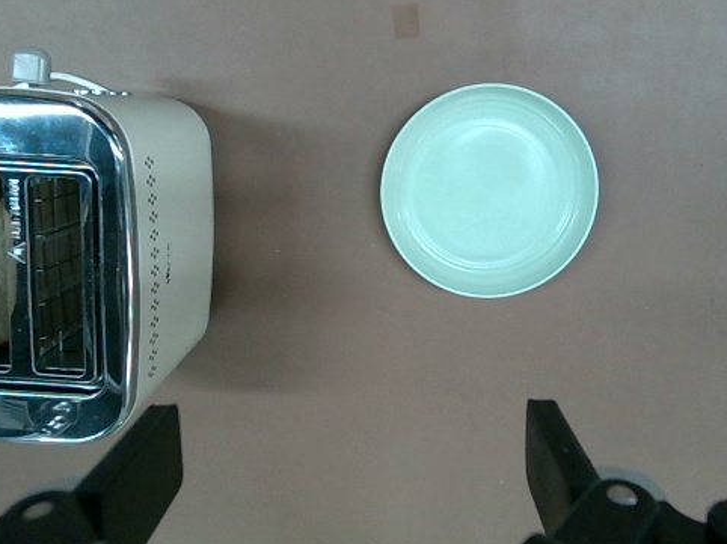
### Pushing it toward the image centre, which direction does the toaster go: right or left?
Right

### If I flick the toaster sideways toward whichever left-or-right border of the image is closest, does it go right or left?
Left

